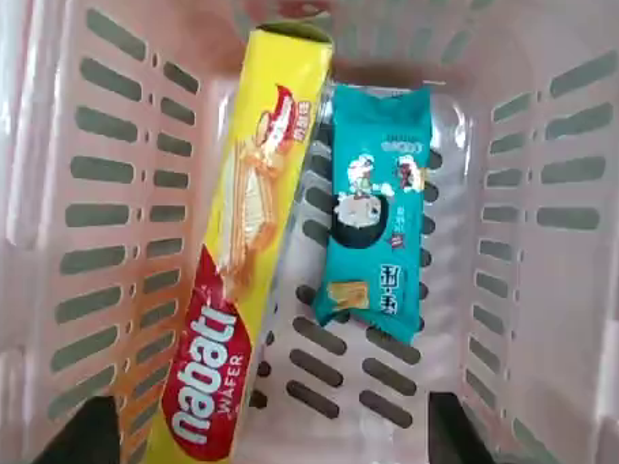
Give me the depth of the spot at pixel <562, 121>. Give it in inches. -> 7.6 inches.
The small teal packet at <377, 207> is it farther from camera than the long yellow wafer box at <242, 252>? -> yes
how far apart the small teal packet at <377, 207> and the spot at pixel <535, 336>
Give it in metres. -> Somewhere around 0.094 metres.
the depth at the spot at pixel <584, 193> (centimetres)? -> Maybe 17.4 centimetres.
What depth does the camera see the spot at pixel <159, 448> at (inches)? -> Roughly 8.4 inches from the viewpoint.
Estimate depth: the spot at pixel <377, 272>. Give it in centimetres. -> Close to 25.9 centimetres.
